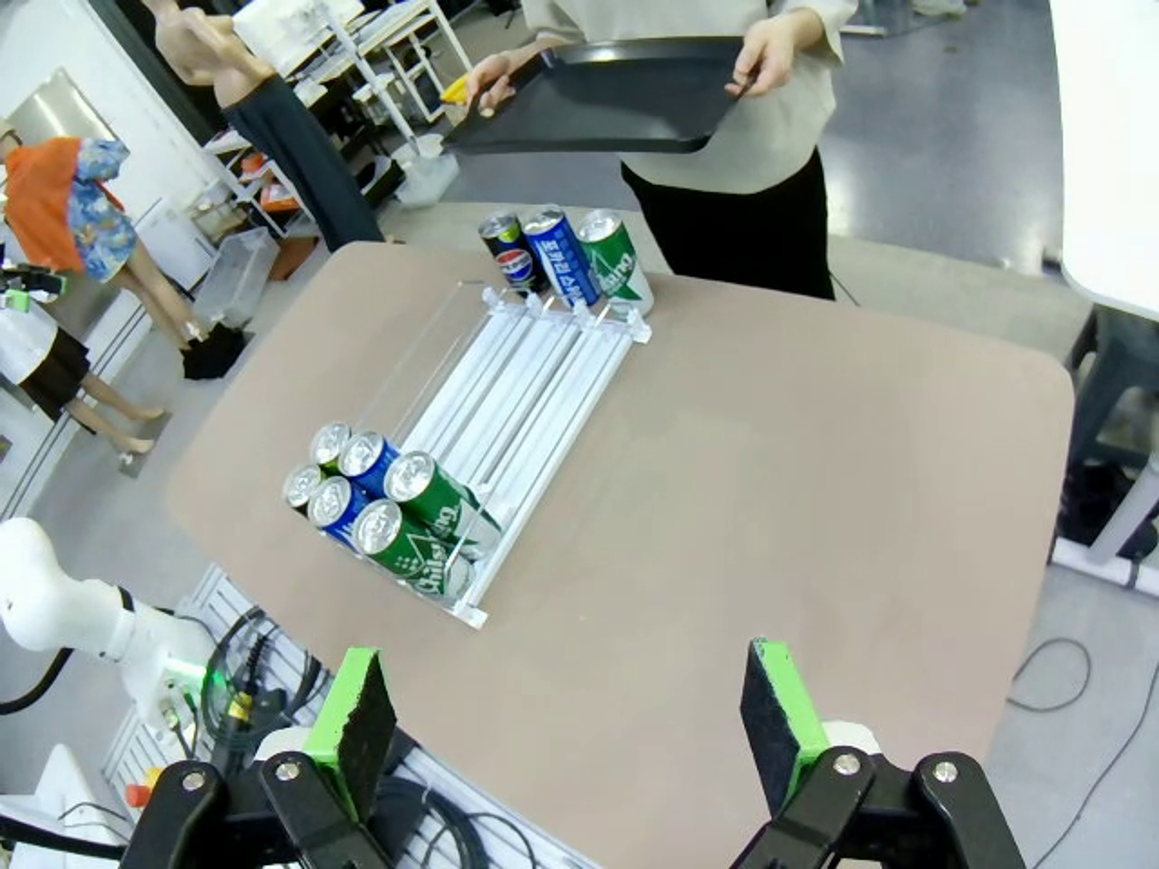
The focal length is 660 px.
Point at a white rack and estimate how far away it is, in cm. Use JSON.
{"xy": [504, 408], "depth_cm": 75.9}
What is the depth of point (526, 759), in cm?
53.7
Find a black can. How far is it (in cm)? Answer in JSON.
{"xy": [500, 230], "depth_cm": 76.4}
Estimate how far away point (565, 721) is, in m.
0.54
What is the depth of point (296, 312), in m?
1.10
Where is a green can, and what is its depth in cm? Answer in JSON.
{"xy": [428, 493], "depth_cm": 55.5}
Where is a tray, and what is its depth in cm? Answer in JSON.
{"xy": [645, 95], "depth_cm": 66.8}
